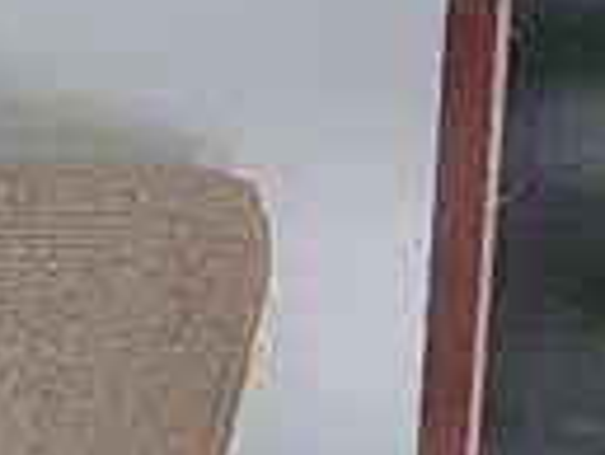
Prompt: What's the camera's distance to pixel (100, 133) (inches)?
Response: about 11.6 in

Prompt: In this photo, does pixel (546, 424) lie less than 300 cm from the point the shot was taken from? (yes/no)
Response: no

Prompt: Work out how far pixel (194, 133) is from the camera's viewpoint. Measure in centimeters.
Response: about 33.3 cm

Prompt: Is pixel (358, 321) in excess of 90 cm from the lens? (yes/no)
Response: no

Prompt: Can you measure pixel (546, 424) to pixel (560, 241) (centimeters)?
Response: about 74.8 cm

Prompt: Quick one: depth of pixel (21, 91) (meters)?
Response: about 0.264 m

